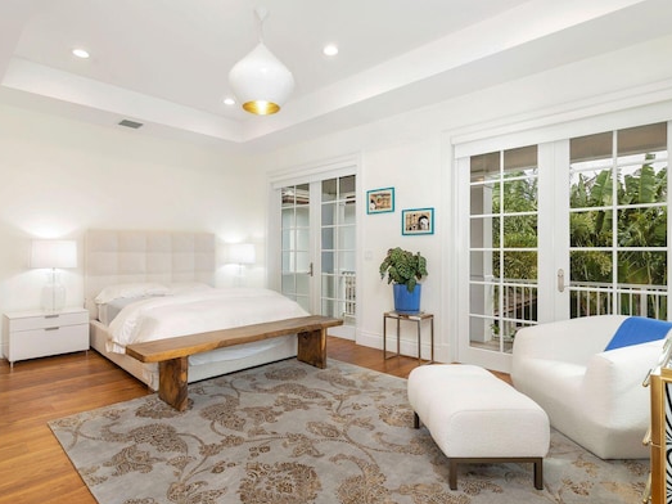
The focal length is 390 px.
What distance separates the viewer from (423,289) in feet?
13.7

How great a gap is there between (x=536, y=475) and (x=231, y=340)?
2.08 m

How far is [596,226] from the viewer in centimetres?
323

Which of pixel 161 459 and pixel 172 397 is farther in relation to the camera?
pixel 172 397

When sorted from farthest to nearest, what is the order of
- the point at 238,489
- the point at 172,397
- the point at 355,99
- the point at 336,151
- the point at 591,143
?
the point at 336,151 > the point at 355,99 > the point at 591,143 > the point at 172,397 > the point at 238,489

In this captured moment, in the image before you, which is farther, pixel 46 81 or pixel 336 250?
pixel 336 250

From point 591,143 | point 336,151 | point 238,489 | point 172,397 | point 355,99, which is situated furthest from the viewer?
point 336,151

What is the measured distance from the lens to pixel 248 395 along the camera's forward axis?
3.02m

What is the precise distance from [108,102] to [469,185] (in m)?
3.90

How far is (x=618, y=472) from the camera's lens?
2.07 m

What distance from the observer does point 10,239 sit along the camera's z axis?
4004 mm

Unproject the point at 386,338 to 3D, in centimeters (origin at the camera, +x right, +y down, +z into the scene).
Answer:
(54, 95, 433)

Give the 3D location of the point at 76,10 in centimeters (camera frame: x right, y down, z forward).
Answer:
(-192, -178, 282)

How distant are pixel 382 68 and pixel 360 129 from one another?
969 mm

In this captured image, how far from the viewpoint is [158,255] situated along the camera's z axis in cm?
504

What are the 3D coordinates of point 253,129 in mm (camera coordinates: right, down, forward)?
(-1128, -1668, 5320)

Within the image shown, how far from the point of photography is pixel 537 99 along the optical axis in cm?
343

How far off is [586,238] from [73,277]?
5.21 m

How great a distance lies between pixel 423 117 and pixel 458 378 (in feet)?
9.30

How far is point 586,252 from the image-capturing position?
129 inches

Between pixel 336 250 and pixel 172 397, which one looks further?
pixel 336 250

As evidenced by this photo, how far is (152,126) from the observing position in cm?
469

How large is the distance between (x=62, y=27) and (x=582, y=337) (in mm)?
4517
